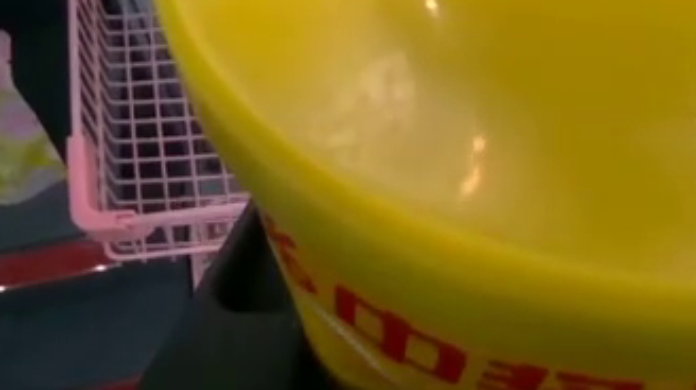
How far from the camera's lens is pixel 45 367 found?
1.09 m

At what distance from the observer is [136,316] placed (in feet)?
3.64

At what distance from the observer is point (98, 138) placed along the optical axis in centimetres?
57.1

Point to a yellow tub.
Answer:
(610, 68)

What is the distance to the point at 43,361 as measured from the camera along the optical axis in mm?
1090

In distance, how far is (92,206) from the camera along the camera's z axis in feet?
1.73

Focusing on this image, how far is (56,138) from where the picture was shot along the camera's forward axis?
71.2cm

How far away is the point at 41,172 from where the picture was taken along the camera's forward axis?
733 mm

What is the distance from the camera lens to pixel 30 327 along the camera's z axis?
110.6 centimetres
